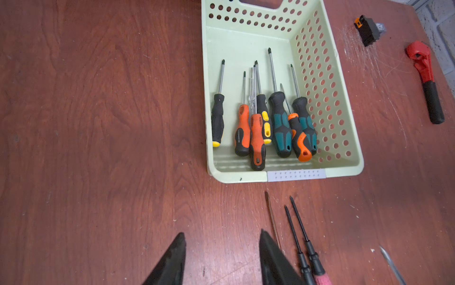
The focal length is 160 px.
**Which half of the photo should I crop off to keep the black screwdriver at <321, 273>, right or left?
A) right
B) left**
B

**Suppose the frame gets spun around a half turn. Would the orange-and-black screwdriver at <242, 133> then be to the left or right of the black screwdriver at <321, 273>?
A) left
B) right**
B

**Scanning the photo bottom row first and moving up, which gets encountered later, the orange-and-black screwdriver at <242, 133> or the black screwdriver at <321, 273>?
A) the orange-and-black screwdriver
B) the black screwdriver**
A

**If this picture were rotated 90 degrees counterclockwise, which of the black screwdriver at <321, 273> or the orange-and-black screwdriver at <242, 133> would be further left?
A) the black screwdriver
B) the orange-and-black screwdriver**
B

